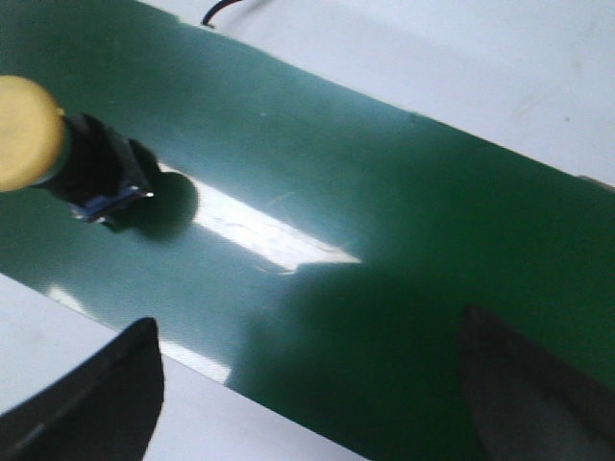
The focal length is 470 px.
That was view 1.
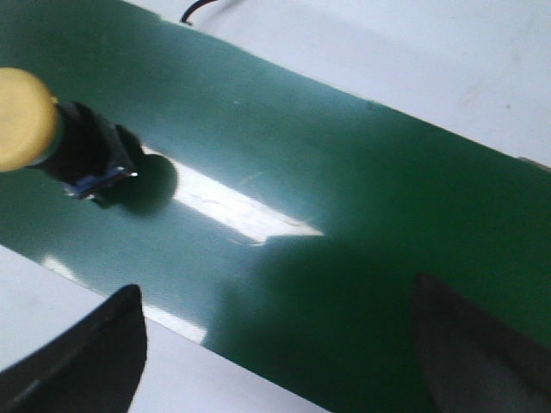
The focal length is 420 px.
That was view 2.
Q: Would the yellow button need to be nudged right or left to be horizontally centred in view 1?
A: Right
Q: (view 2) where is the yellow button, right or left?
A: Left
